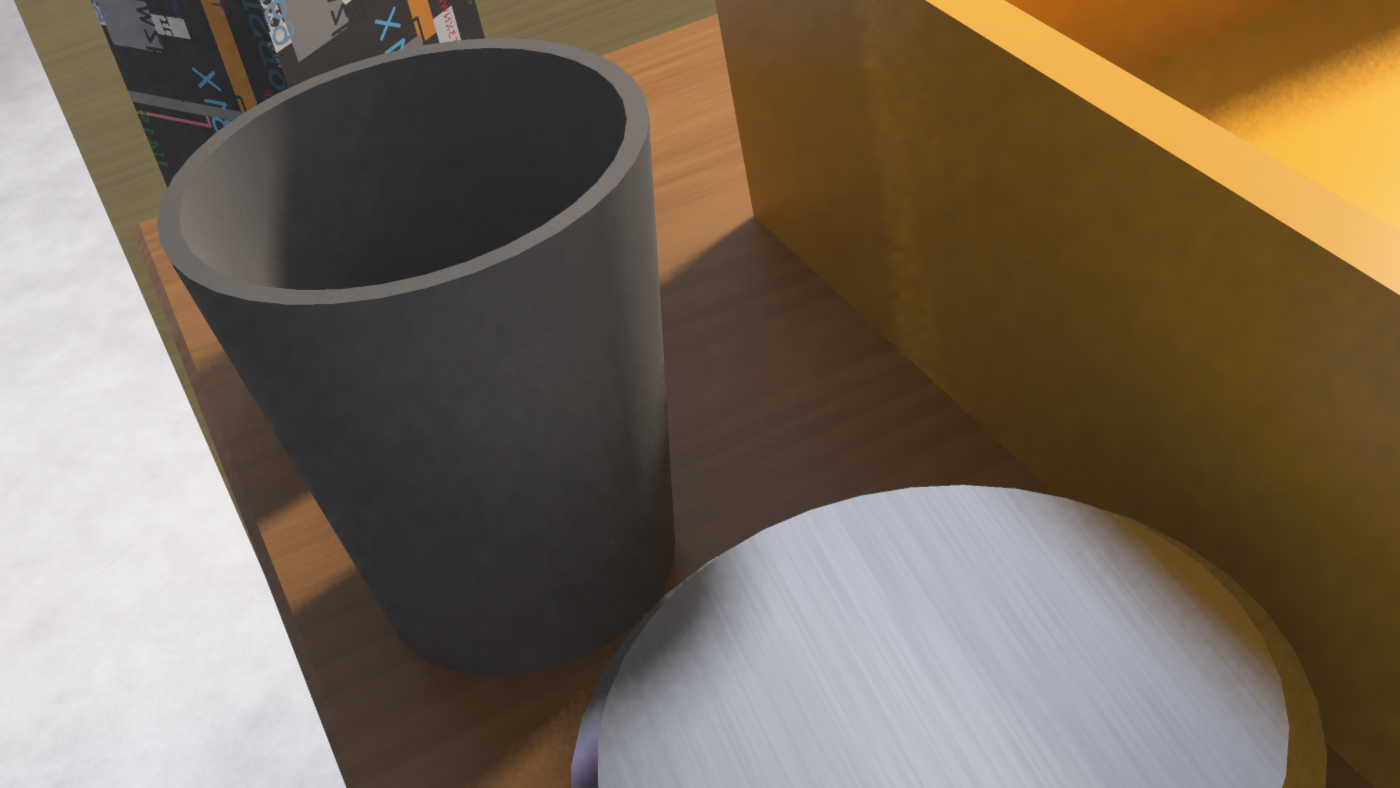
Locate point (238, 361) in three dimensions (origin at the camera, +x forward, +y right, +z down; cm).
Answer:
(23.6, -6.0, -0.4)

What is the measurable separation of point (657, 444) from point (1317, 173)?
147 mm

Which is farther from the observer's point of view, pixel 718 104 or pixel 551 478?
pixel 718 104

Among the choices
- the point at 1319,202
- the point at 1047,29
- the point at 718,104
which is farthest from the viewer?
the point at 718,104

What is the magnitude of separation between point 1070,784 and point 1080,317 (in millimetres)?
79

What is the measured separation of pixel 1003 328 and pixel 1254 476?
58 mm

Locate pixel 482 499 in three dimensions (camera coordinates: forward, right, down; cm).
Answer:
(24.1, -2.9, 1.4)

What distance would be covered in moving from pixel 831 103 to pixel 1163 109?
0.088 meters

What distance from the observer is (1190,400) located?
23.1 centimetres

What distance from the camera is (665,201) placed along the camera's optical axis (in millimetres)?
368

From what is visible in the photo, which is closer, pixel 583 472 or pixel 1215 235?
pixel 1215 235

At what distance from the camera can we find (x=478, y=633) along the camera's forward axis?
0.858 feet

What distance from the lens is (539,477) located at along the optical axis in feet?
0.793

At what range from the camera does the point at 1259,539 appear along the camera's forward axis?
9.01 inches

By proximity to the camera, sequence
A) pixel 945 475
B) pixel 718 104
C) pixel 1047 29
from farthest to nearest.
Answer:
pixel 718 104 → pixel 945 475 → pixel 1047 29

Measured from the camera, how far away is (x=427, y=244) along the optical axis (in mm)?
280

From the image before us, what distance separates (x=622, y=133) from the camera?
0.248 meters

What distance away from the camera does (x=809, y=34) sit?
11.67 inches

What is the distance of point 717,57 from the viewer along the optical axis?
0.415 m

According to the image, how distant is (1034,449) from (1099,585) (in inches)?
2.67

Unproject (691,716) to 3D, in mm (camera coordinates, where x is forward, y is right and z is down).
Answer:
(209, -1, 37)

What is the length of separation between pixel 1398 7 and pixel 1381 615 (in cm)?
20.6

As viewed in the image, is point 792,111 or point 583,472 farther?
point 792,111
